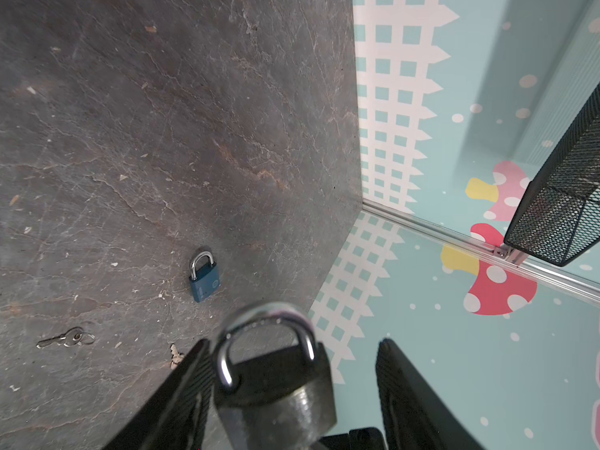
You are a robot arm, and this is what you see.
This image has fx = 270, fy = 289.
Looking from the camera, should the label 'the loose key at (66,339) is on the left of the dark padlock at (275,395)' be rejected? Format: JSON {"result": "no"}
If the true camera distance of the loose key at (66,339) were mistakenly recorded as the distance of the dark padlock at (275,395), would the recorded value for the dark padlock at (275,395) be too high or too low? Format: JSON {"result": "too high"}
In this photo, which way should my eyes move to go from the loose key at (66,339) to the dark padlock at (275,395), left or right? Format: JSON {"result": "right"}
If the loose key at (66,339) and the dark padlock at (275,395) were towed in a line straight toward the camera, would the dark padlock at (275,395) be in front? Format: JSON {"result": "yes"}
